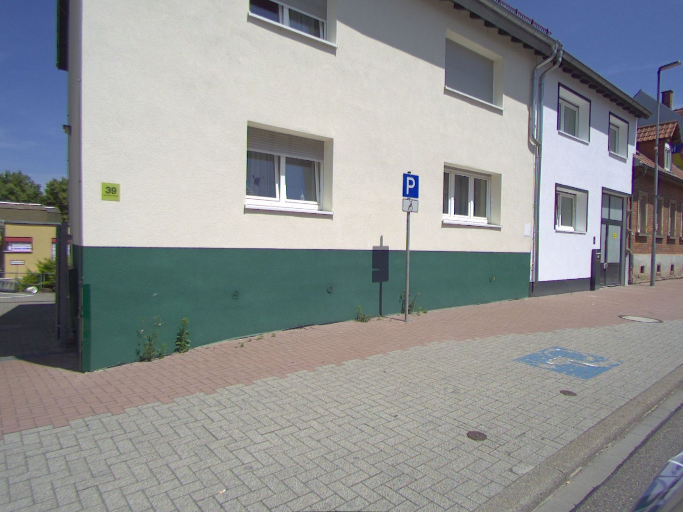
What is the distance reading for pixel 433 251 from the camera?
8.90 meters

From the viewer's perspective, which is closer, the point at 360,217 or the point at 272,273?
the point at 272,273

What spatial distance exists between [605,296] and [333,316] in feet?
29.2

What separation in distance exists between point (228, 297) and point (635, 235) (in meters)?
16.9

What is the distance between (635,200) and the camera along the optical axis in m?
16.5

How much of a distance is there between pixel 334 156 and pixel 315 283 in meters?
2.13

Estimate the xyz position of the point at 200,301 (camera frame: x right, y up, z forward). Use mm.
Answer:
(-1959, -614, 5893)

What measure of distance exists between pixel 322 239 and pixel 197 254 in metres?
2.13

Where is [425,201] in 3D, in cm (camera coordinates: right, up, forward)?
(173, 108, 871)

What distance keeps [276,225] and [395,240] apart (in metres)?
2.60

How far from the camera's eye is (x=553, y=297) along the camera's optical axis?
1127cm

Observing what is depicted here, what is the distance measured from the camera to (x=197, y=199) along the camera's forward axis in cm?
592

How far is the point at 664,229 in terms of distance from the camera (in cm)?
1913

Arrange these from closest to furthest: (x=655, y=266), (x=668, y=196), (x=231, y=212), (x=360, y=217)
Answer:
(x=231, y=212), (x=360, y=217), (x=655, y=266), (x=668, y=196)

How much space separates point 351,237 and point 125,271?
369 cm

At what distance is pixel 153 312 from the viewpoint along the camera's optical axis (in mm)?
5509

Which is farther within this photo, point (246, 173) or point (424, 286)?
point (424, 286)

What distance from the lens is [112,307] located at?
5225mm

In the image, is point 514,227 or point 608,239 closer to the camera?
point 514,227

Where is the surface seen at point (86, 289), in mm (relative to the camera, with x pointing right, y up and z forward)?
(-3031, -377, 5036)

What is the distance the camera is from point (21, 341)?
8.42 metres

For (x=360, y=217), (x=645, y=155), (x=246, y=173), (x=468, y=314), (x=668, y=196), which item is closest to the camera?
(x=246, y=173)

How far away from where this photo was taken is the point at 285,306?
6754 millimetres
